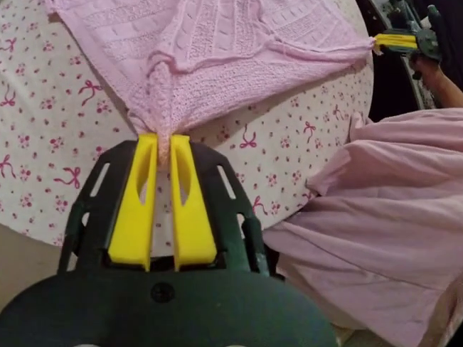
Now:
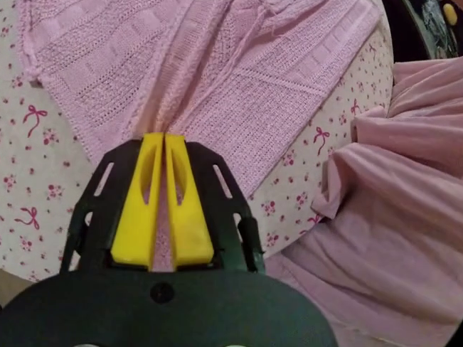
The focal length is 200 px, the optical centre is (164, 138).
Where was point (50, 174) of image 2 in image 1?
[99, 137]
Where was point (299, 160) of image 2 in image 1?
[293, 144]
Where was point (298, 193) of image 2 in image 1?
[293, 171]
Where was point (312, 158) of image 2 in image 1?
[303, 144]
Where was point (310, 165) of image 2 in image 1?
[301, 149]
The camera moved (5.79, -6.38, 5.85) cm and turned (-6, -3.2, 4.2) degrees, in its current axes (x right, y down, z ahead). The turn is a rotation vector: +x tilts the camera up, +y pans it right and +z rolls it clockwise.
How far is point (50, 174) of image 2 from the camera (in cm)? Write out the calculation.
In image 1: (99, 137)
Lens distortion: too large to triangulate
Depth: about 20.6 cm
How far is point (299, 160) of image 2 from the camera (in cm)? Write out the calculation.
In image 1: (293, 144)
Lens distortion: too large to triangulate
Depth: about 22.3 cm
